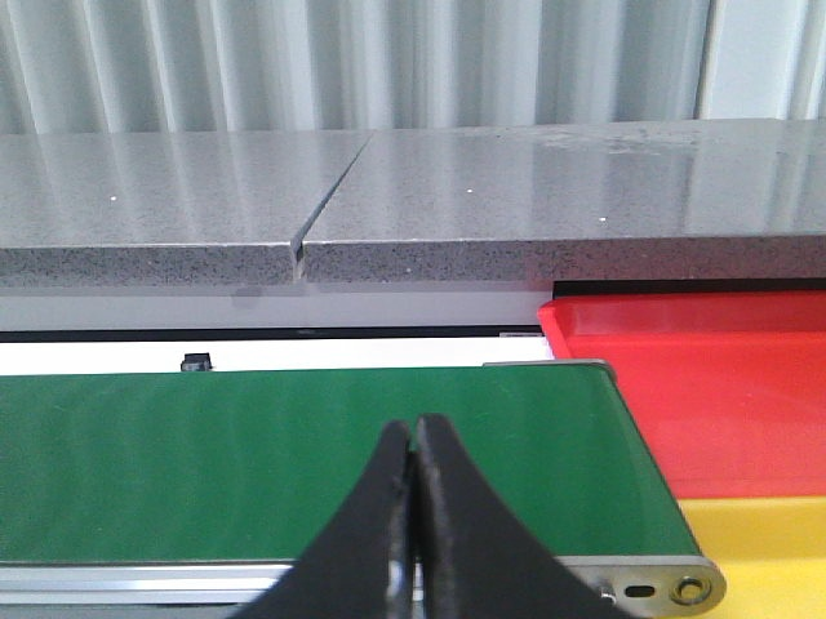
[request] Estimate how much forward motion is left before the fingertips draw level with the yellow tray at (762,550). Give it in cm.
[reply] About 15.0 centimetres.
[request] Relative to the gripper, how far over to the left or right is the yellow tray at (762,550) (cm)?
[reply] 17.2 centimetres right or so.
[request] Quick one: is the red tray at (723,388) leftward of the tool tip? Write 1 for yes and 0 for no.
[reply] 0
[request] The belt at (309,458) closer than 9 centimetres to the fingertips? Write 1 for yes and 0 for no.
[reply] 0
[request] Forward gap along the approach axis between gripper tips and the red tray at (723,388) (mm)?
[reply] Still 306 millimetres.
